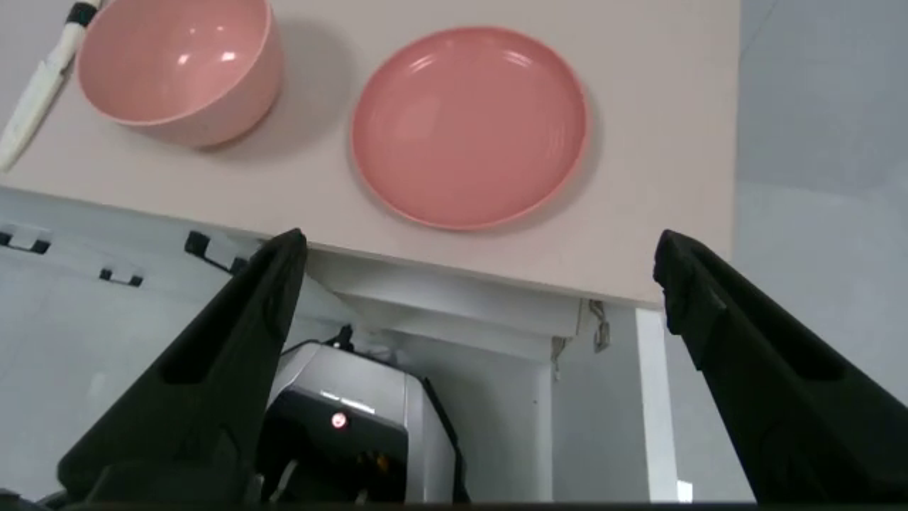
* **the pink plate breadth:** 7 in.
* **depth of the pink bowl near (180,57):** 15 in.
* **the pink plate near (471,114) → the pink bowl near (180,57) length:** 10 in.
